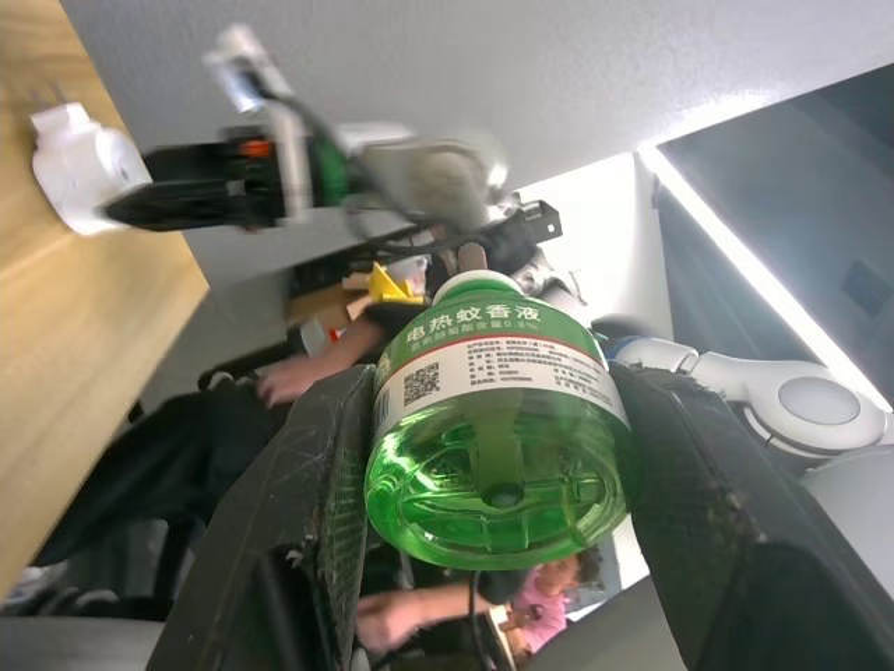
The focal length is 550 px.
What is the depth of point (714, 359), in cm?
34.7
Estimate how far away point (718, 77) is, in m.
0.828
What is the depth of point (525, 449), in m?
0.078
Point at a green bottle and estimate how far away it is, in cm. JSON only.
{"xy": [504, 429], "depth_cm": 7.6}
